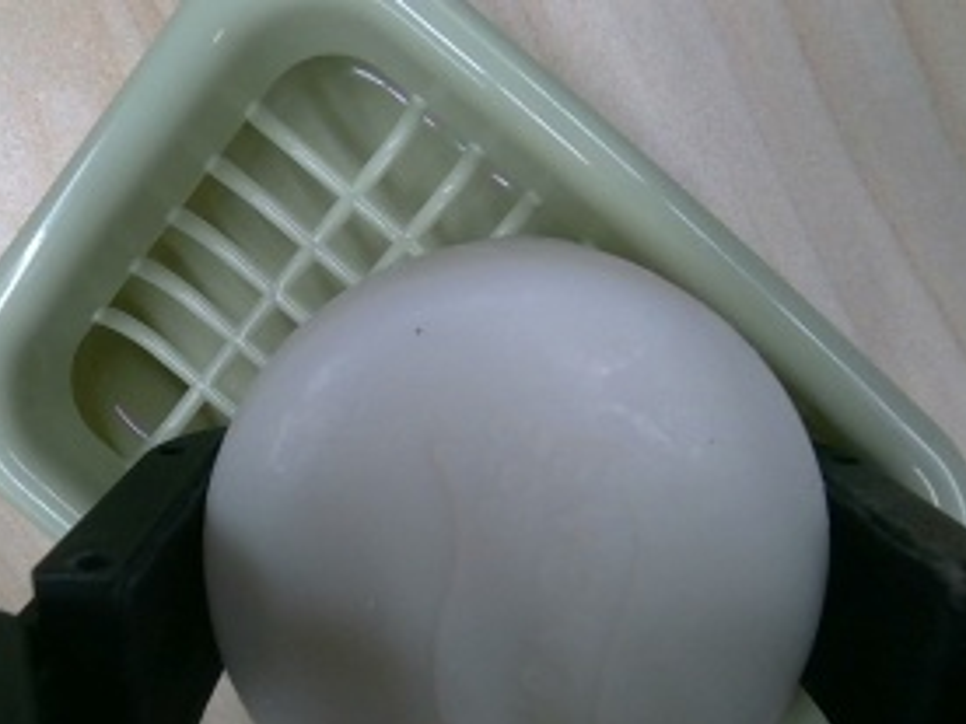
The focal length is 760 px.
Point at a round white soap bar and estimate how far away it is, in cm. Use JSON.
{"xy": [516, 536], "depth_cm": 6.8}
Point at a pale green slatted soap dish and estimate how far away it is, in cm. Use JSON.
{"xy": [334, 134], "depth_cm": 11.5}
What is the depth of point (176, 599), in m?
0.075
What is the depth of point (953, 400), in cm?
12.2
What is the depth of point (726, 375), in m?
0.070
